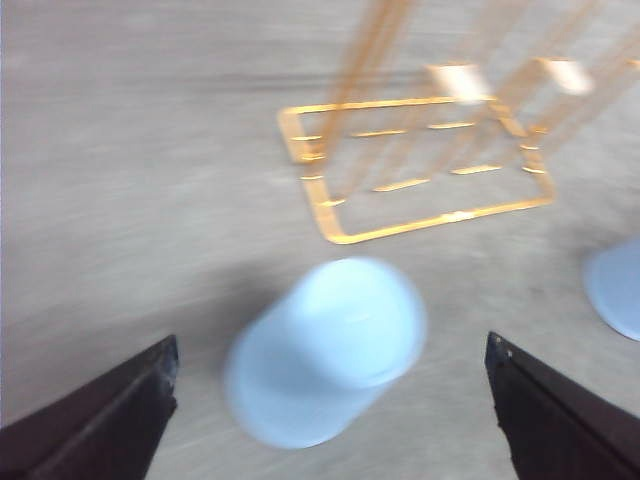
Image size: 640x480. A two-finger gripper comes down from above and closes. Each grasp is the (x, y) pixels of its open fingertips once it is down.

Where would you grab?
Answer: [[269, 285], [383, 414]]

